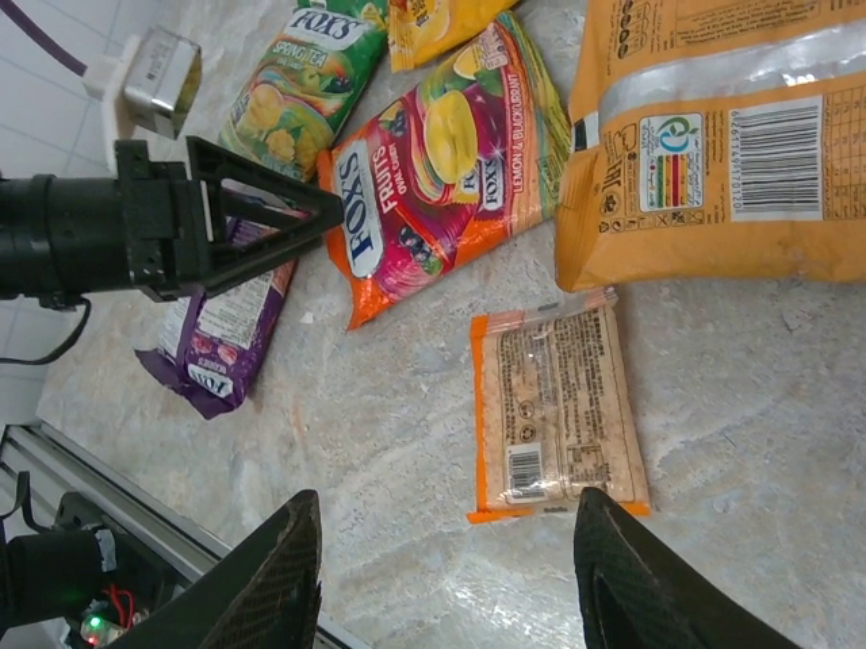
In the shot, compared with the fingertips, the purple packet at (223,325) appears higher.
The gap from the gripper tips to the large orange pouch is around 7 inches.
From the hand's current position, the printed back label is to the right.
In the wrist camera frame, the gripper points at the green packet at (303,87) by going up.
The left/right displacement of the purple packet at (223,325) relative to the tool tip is 6 inches left.
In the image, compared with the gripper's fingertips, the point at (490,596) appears lower.
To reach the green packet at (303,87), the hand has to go left.
